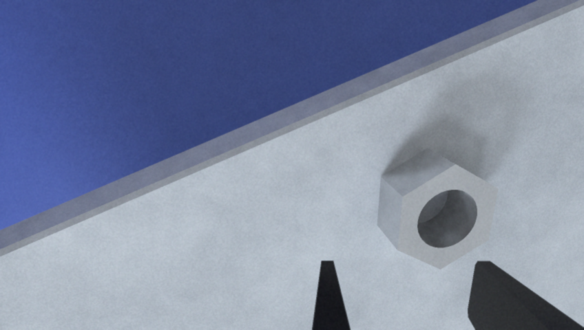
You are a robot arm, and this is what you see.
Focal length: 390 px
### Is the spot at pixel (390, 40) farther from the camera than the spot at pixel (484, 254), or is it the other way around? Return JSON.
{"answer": "spot at pixel (390, 40)"}

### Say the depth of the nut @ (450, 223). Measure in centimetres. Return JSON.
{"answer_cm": 16.3}

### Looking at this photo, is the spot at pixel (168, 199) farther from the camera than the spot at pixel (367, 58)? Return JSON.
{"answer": false}

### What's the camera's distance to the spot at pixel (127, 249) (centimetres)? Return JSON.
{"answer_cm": 15.1}

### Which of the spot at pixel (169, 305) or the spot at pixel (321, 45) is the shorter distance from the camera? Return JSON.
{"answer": "spot at pixel (169, 305)"}

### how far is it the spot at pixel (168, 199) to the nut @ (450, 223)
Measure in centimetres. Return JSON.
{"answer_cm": 11.3}

